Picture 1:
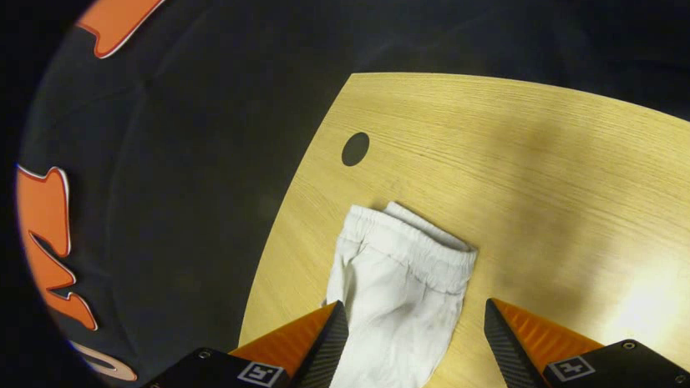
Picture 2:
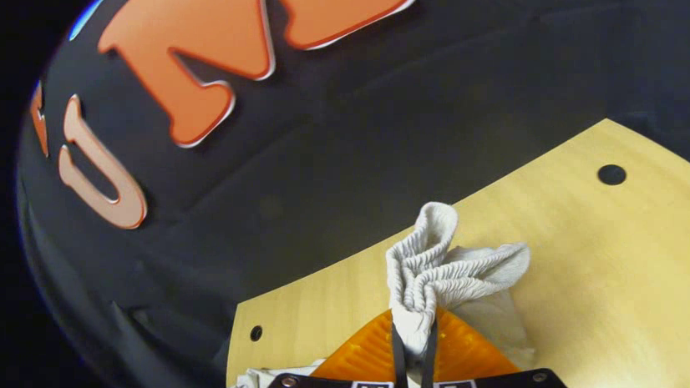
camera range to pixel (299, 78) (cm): 37
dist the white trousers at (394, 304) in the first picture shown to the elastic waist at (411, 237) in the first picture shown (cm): 8
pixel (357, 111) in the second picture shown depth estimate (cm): 41
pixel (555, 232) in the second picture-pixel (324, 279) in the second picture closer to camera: pixel (555, 232) in the second picture
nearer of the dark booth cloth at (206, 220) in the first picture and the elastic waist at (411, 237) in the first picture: elastic waist
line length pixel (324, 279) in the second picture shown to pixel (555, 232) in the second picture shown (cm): 50
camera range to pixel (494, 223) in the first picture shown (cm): 19
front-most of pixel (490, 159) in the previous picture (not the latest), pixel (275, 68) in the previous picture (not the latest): pixel (490, 159) in the previous picture (not the latest)
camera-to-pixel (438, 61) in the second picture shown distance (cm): 35
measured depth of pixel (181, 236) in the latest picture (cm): 54
